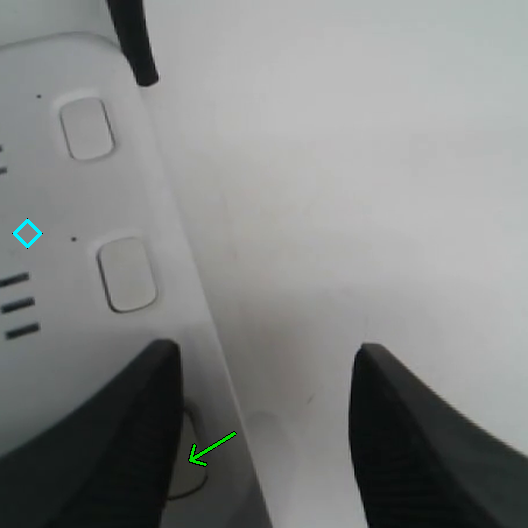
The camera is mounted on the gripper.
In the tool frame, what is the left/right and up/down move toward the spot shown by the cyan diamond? Left 2.1 inches / up 1.3 inches
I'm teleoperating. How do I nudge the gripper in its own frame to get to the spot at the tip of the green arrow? Left 0.6 inches / down 0.2 inches / back 0.3 inches
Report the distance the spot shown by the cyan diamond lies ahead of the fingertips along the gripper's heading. Around 0.8 inches
